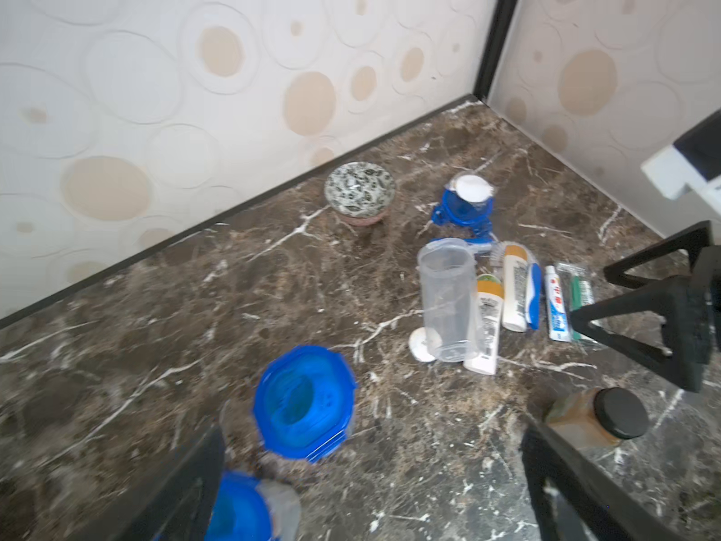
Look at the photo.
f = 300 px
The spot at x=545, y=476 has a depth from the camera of 8.3 cm.
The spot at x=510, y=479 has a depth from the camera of 34.5 cm.
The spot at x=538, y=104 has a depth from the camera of 63.4 cm.
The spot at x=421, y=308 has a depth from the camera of 45.5 cm.
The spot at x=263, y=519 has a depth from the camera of 22.3 cm.
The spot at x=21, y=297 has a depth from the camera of 49.6 cm.
